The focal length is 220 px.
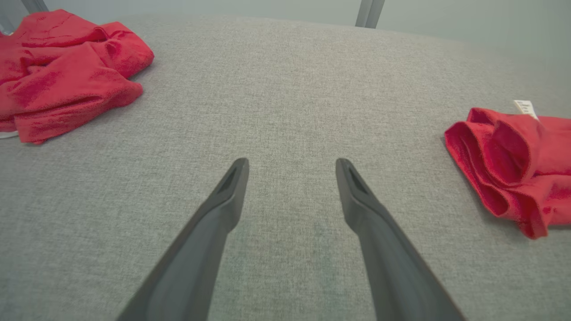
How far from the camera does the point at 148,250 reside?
0.122 m

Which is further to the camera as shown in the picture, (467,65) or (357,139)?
(467,65)

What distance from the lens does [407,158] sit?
0.170 meters

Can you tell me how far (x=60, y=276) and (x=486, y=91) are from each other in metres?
0.400

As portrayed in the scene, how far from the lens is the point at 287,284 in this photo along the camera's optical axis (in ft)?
0.385

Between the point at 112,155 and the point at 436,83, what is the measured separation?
316 millimetres

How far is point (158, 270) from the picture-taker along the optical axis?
0.189 feet

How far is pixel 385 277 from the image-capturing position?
6.3 centimetres

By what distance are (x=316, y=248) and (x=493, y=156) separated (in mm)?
140

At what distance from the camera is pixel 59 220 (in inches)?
4.97

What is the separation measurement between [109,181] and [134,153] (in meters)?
0.025

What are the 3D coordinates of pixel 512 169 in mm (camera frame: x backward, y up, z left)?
(-142, -10, -155)

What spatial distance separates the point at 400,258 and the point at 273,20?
363mm

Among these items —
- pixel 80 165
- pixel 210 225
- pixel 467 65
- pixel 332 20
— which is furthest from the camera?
pixel 332 20

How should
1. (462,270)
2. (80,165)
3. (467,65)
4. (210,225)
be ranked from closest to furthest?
(210,225), (462,270), (80,165), (467,65)

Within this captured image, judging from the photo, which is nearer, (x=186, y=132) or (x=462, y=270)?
(x=462, y=270)

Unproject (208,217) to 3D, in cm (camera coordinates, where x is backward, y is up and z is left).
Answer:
(-7.4, -2.2, 2.6)

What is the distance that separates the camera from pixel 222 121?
18.1 centimetres

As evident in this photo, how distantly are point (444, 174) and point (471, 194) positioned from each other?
2.2cm

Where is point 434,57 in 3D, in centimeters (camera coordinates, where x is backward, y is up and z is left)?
(-28.3, 12.8, -19.8)

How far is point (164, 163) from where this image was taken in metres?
0.154

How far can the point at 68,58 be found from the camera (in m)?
0.159

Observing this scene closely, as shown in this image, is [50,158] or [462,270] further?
[50,158]
